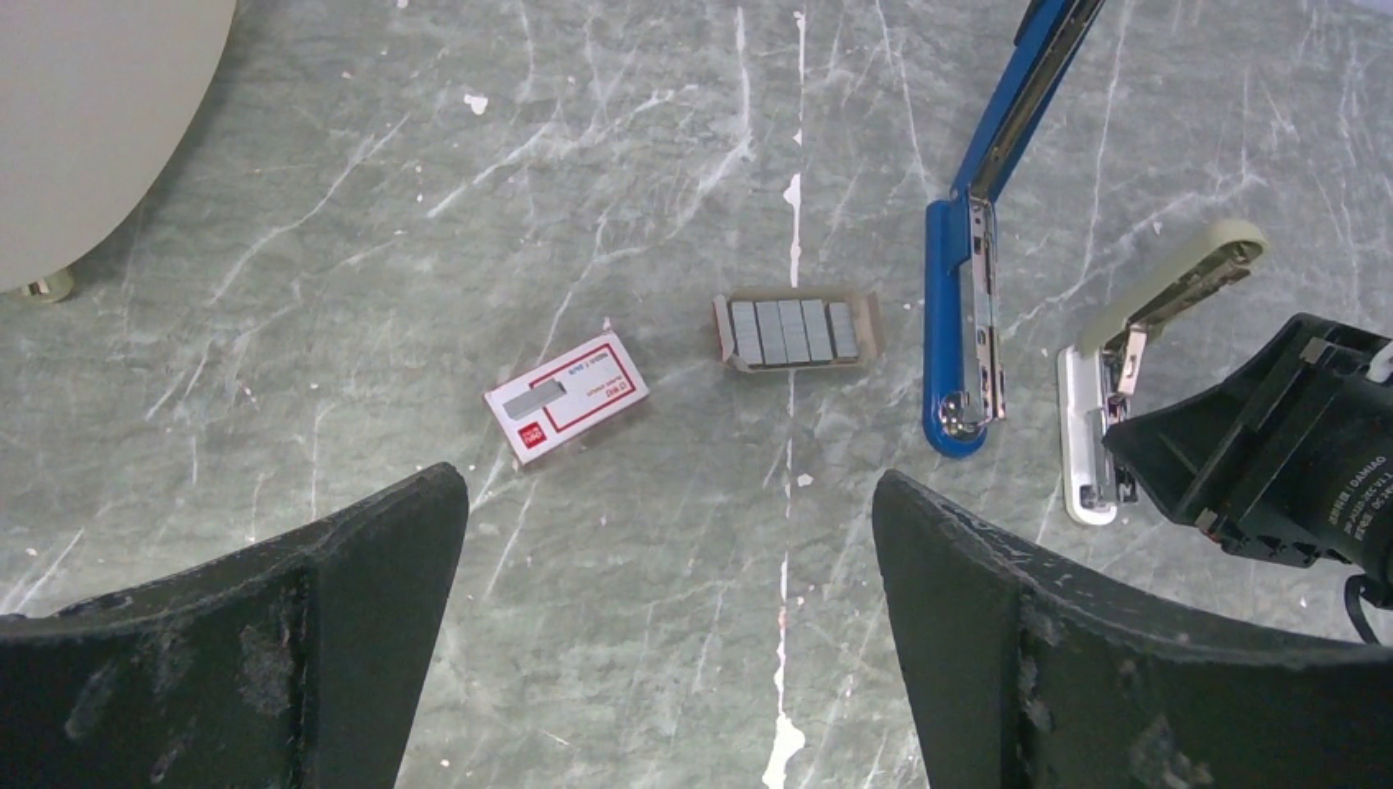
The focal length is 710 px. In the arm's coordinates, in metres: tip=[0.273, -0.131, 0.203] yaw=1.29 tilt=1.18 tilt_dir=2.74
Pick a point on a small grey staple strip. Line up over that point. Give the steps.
Small grey staple strip: at (766, 308)
Where the gripper would land: (567, 547)
Offset right in the picture ≈ 0.097 m
Offset up in the picture ≈ 0.127 m
Picture right, in the arm's axes = (cos(yaw), sin(yaw)) = (cos(1.29), sin(1.29)) = (0.277, 0.961)
Picture up, in the arm's axes = (-sin(yaw), cos(yaw)) = (-0.961, 0.277)
Move = offset right · picture right + offset up · picture up = 0.097 · (0.277, 0.961) + 0.127 · (-0.961, 0.277) = (-0.095, 0.128) m
Goal = tip + move = (0.273, -0.131) + (-0.095, 0.128) = (0.178, -0.003) m
Length of the move = √((-0.095)² + 0.128²) = 0.159 m
Lined up before moving (within 0.02 m)? 0.159 ≥ 0.02, so no
